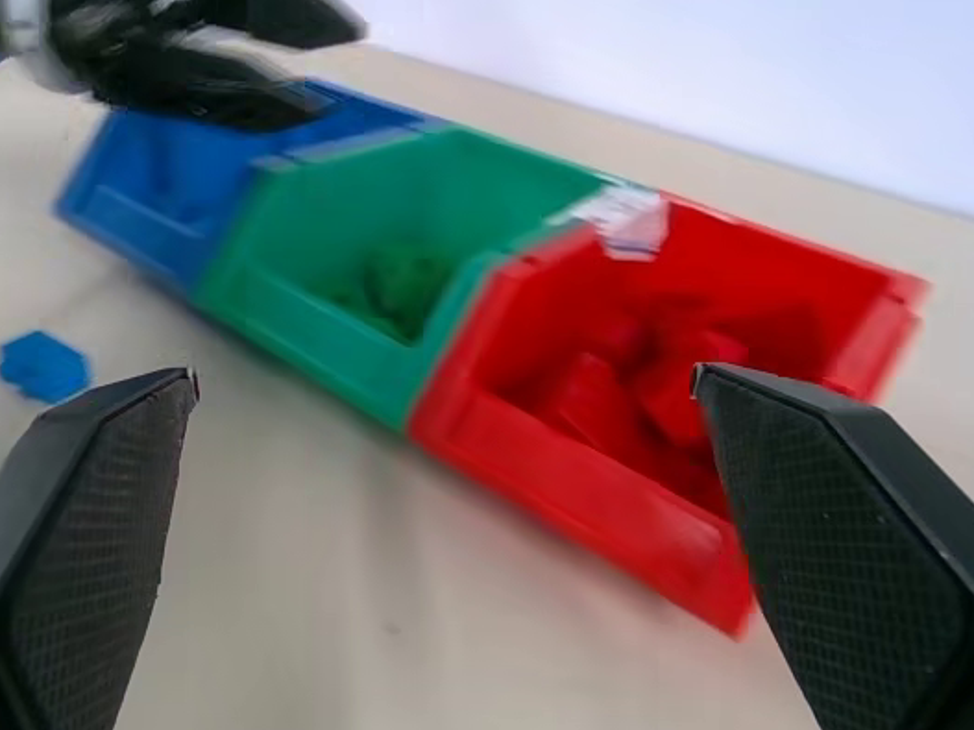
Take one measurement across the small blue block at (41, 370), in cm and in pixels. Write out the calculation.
Physical size ≈ 2.3 cm
Edges: (28, 395), (58, 342)
Size in pixels = √((58 - 28)² + (395 - 342)²) = 61 px
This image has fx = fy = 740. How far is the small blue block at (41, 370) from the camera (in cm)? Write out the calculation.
Depth = focal length × physical size / size in pixels = 740 × 2.3 / 61 = 27.9 cm
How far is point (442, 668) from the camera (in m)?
0.203
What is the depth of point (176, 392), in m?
0.089
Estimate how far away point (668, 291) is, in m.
0.331
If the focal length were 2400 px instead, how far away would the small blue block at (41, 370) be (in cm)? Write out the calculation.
Depth = focal length × physical size / size in pixels = 2400 × 2.3 / 61 = 90.5 cm
